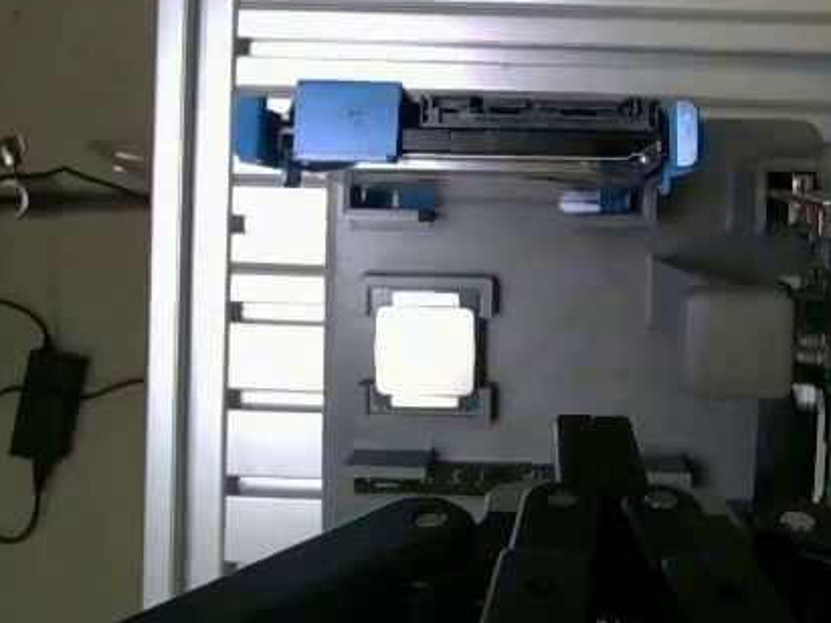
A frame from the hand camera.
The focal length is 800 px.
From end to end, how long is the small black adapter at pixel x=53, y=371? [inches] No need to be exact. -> 7 in.
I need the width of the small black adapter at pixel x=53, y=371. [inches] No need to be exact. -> 4 in.
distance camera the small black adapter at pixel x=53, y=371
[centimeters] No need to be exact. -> 120 cm.
